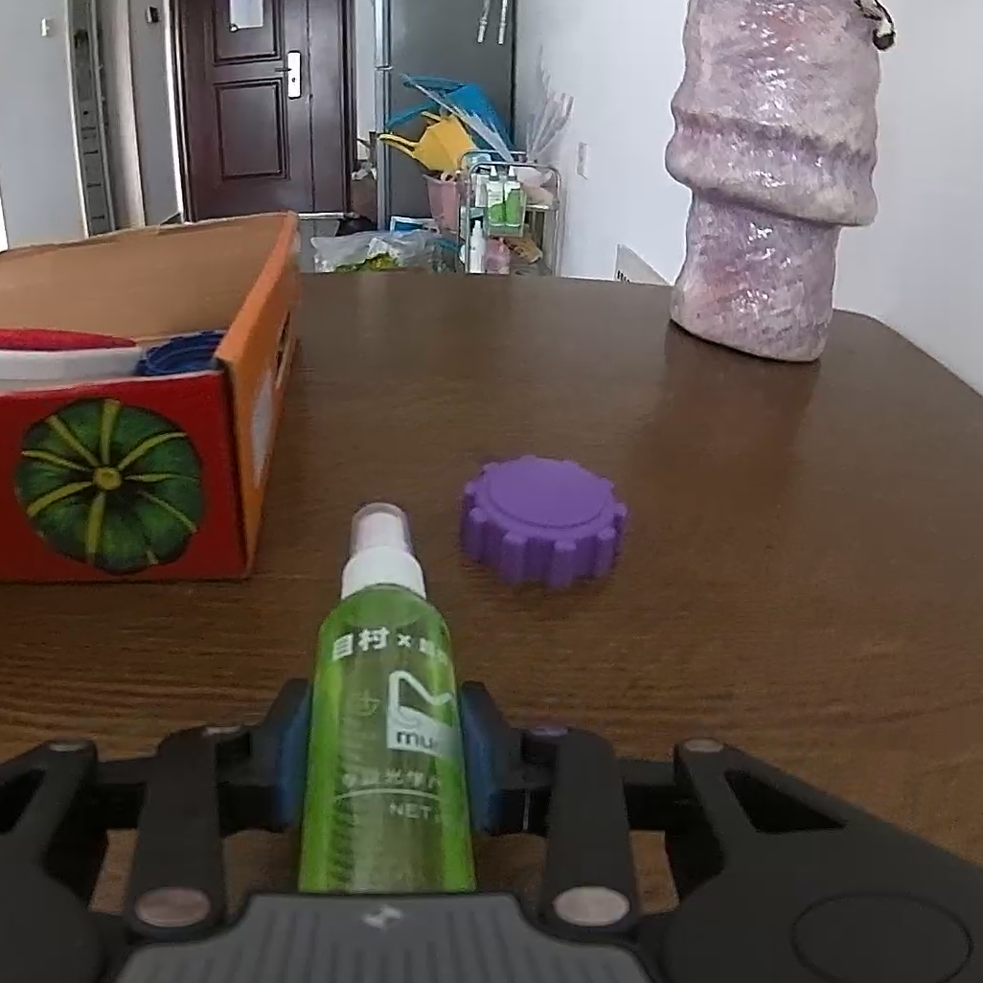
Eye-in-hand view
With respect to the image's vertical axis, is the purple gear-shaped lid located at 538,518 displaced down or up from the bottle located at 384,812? Up
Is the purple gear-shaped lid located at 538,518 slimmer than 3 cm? No
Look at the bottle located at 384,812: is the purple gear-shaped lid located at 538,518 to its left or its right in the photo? Right
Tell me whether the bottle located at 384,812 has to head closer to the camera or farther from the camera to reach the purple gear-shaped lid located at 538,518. Farther
